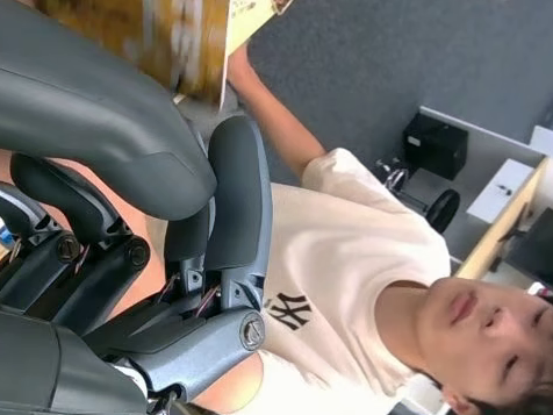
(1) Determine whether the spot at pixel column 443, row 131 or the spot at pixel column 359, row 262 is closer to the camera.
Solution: spot at pixel column 359, row 262
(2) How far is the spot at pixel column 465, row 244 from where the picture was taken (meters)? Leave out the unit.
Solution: 2.77
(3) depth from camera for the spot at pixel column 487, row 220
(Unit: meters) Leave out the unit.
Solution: 2.68
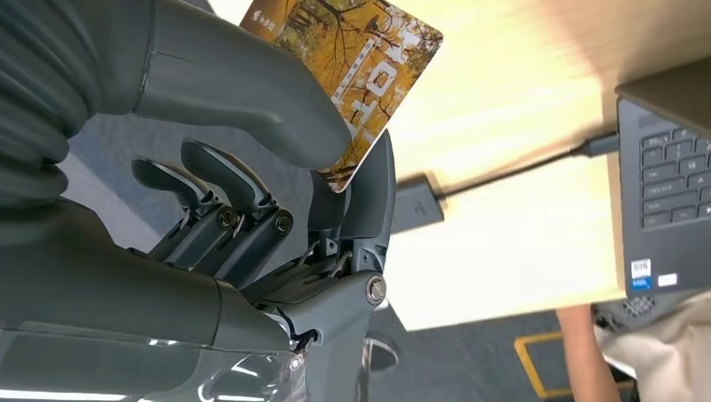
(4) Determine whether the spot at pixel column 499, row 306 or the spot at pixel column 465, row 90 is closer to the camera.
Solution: spot at pixel column 465, row 90
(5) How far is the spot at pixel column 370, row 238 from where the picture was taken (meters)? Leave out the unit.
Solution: 0.13
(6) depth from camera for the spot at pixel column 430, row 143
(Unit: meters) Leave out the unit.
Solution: 0.34
